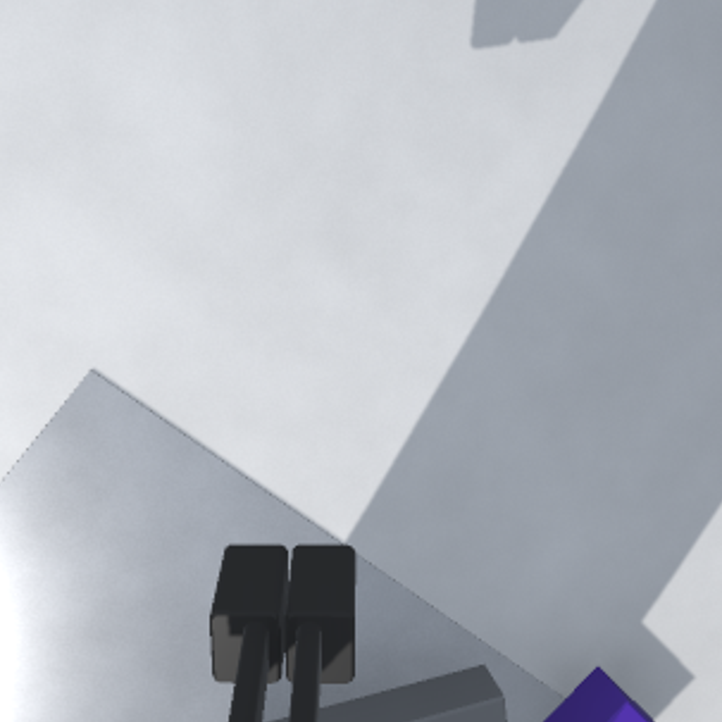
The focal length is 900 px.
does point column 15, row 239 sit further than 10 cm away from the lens Yes
